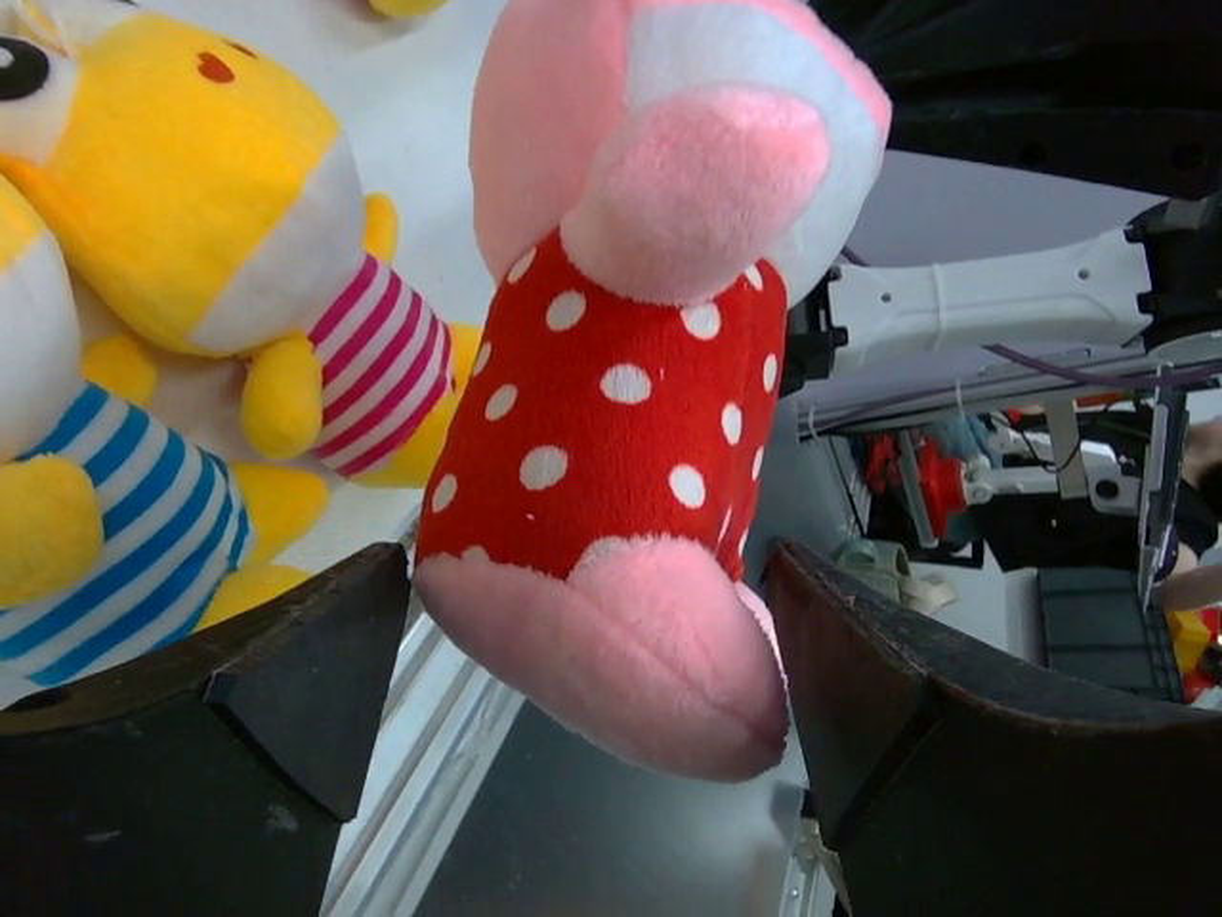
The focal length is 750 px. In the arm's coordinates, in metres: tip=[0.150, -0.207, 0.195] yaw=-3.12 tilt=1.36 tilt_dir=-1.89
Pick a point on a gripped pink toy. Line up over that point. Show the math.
Gripped pink toy: at (676, 153)
Spot straight below the gripper: (586, 550)
Error right in the image: about -0.038 m, after correcting for the viewing angle (in raw pixels, the point is right of the landing spot)
Error up in the image: about 0.049 m
Image right, in the arm's axes = (cos(yaw), sin(yaw)) = (cos(-3.12), sin(-3.12)) = (-1.000, -0.022)
Image up, in the arm's axes = (-sin(yaw), cos(yaw)) = (0.022, -1.000)
Move = error right * image right + error up * image up = -0.038 * (-1.000, -0.022) + 0.049 * (0.022, -1.000) = (0.039, -0.048) m
Target = tip + move = (0.150, -0.207) + (0.039, -0.048) = (0.189, -0.255) m
Length of the move = sqrt(0.039^2 + (-0.048)^2) = 0.062 m
Lined up before moving (within 0.02 m)? 0.062 >= 0.02, so no
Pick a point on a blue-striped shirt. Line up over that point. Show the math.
Blue-striped shirt: at (176, 524)
Spot straight below the gripper: (586, 550)
Error right in the image: about -0.024 m
Error up in the image: about 0.016 m
Image right, in the arm's axes = (cos(yaw), sin(yaw)) = (cos(-3.12), sin(-3.12)) = (-1.000, -0.022)
Image up, in the arm's axes = (-sin(yaw), cos(yaw)) = (0.022, -1.000)
Move = error right * image right + error up * image up = -0.024 * (-1.000, -0.022) + 0.016 * (0.022, -1.000) = (0.024, -0.015) m
Target = tip + move = (0.150, -0.207) + (0.024, -0.015) = (0.174, -0.222) m
Length of the move = sqrt(0.024^2 + (-0.015)^2) = 0.028 m
Lined up before moving (within 0.02 m)? 0.028 >= 0.02, so no
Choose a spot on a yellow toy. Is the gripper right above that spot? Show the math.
Yellow toy: at (188, 170)
Spot straight below the gripper: (586, 550)
Error right in the image: about -0.036 m
Error up in the image: about 0.120 m
Image right, in the arm's axes = (cos(yaw), sin(yaw)) = (cos(-3.12), sin(-3.12)) = (-1.000, -0.022)
Image up, in the arm's axes = (-sin(yaw), cos(yaw)) = (0.022, -1.000)
Move = error right * image right + error up * image up = -0.036 * (-1.000, -0.022) + 0.120 * (0.022, -1.000) = (0.039, -0.119) m
Target = tip + move = (0.150, -0.207) + (0.039, -0.119) = (0.189, -0.326) m
Length of the move = sqrt(0.039^2 + (-0.119)^2) = 0.125 m
Lined up (within 0.02 m)? 0.125 >= 0.02, so no
